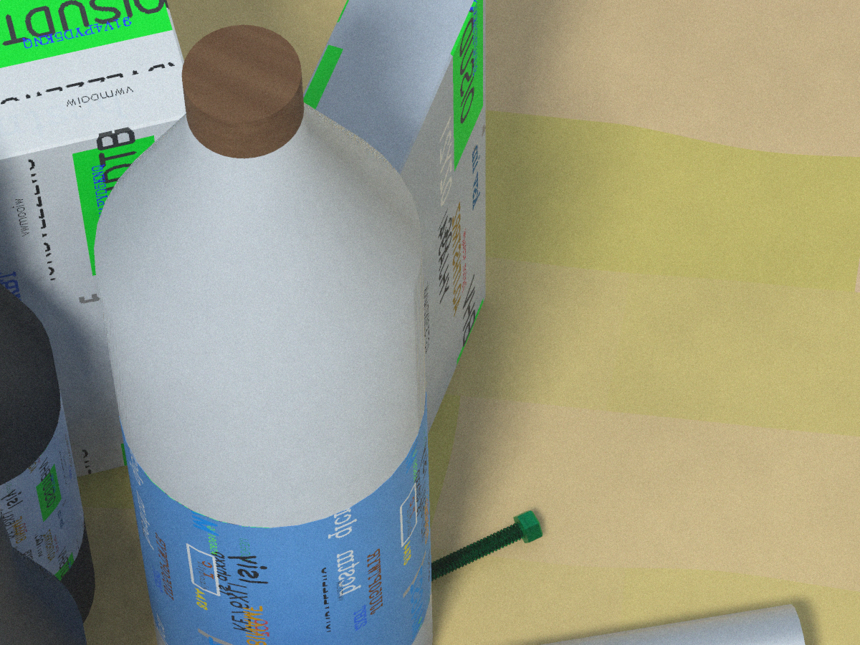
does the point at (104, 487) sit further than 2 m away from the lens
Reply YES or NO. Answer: NO
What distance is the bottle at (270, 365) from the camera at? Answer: 0.966 m
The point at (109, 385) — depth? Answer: 1.180 m
